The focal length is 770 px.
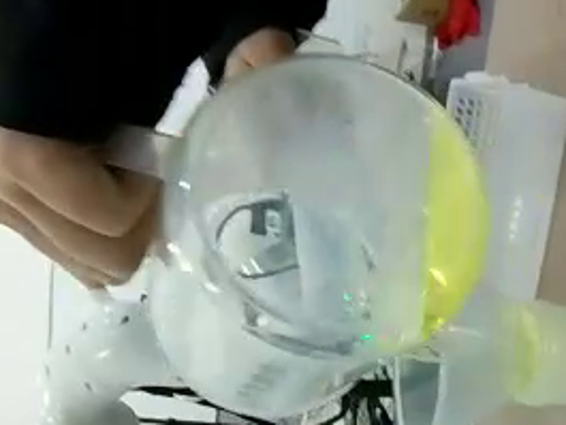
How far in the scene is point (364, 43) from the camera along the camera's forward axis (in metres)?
4.83

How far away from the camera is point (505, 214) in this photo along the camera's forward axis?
72.2cm

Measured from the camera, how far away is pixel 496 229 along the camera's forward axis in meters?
0.72

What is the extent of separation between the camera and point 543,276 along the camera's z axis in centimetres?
72.4

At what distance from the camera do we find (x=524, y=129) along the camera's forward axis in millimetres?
704

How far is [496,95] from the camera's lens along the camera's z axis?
0.71 m

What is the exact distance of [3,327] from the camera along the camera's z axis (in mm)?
4720

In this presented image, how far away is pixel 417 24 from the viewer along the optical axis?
4.80m

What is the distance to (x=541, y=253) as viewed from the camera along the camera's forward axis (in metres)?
0.73
